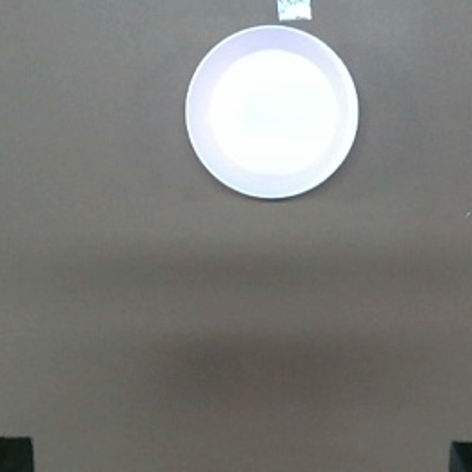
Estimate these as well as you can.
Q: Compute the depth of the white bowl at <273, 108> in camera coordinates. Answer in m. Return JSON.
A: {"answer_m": 0.524}
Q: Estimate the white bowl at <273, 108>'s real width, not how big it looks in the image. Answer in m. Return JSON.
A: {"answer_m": 0.125}
